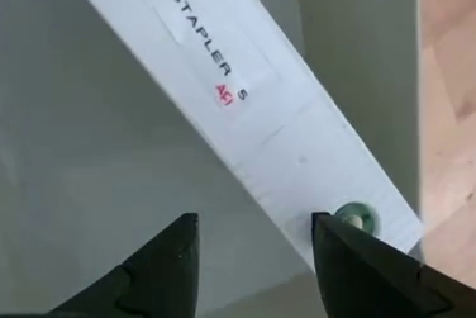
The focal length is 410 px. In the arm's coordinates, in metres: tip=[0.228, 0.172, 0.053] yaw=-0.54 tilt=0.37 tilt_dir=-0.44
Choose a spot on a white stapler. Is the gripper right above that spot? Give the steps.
White stapler: at (238, 88)
Going straight down, the gripper lands at: (190, 162)
Gap right in the picture ~ -0.002 m
Gap up in the picture ~ 0.036 m
Picture right, in the arm's axes = (cos(yaw), sin(yaw)) = (cos(-0.54), sin(-0.54)) = (0.858, -0.514)
Picture up, in the arm's axes = (-sin(yaw), cos(yaw)) = (0.514, 0.858)
Move = gap right * picture right + gap up * picture up = -0.002 * (0.858, -0.514) + 0.036 * (0.514, 0.858) = (0.017, 0.032) m
Target = tip + move = (0.228, 0.172) + (0.017, 0.032) = (0.245, 0.204) m
Length of the move = sqrt(0.017**2 + 0.032**2) = 0.036 m
Lined up (within 0.02 m)? 0.036 >= 0.02, so no
